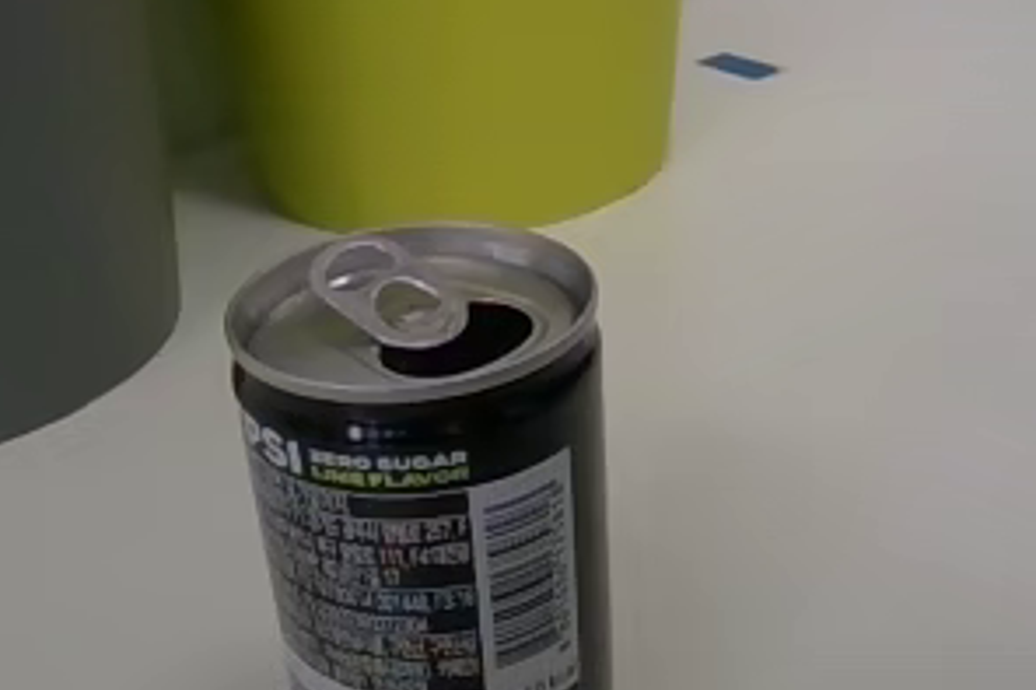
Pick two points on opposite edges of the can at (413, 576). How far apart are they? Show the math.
Real size ≈ 4.8 cm
Edges: (273, 582), (602, 570)
Size in pixels = √((602 − 273)² + (582 − 570)²) = 329 px
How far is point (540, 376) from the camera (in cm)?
17.7
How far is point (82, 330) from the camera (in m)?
0.387
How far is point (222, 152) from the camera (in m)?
0.577
